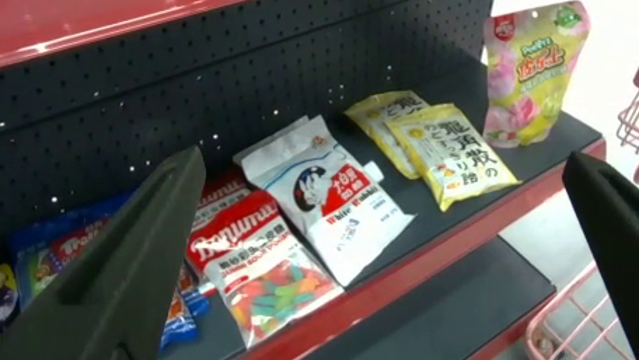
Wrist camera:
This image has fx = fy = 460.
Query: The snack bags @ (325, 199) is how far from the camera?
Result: 59.1 centimetres
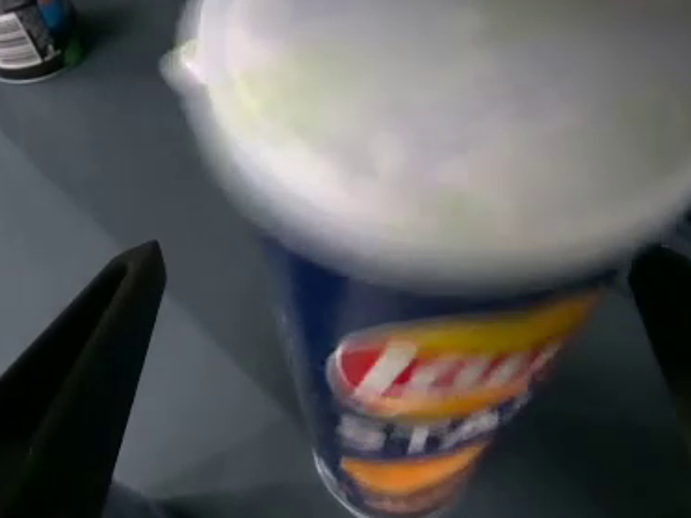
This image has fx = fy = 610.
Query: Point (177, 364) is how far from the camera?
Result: 27.2 centimetres
